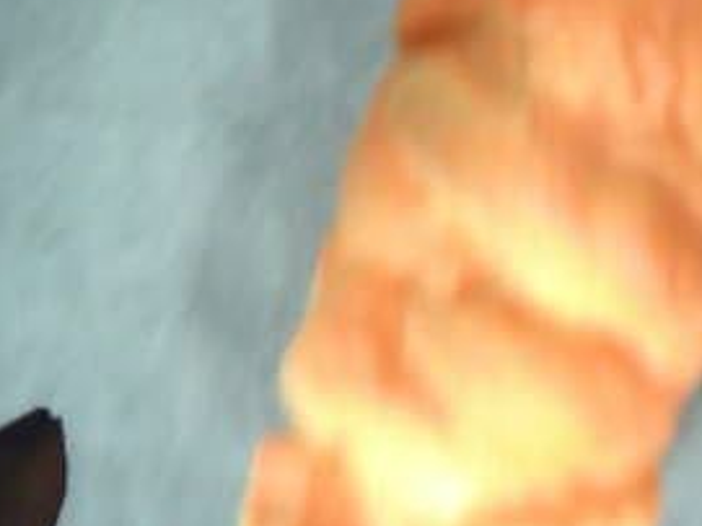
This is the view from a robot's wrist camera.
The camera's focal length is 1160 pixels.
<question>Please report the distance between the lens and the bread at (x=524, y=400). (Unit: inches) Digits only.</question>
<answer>5.7</answer>
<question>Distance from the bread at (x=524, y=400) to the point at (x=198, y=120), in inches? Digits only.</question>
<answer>3.2</answer>
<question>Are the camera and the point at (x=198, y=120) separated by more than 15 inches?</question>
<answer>no</answer>
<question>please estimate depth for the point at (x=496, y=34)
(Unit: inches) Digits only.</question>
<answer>5.7</answer>
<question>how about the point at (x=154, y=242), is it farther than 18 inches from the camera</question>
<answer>no</answer>
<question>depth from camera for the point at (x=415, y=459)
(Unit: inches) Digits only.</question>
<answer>5.9</answer>
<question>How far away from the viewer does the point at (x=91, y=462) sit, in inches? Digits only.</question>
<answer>8.6</answer>
